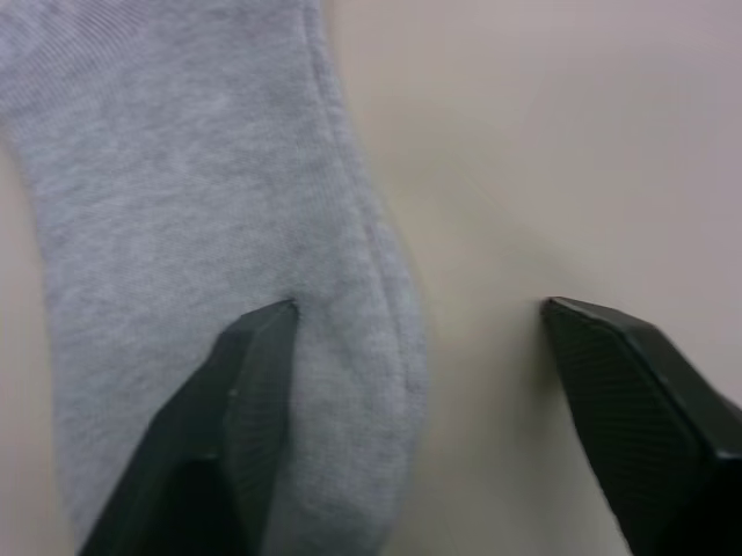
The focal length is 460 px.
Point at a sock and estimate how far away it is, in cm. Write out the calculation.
Location: (196, 233)
Opposite edges: (45, 301), (397, 243)
Apparent size = √((397 − 45)² + (301 − 243)²) = 357 px
True size ≈ 8.2 cm
Depth = focal length × true size / apparent size = 460 × 8.2 / 357 = 10.6 cm
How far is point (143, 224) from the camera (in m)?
0.102
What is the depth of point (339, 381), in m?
0.087
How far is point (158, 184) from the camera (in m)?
0.103
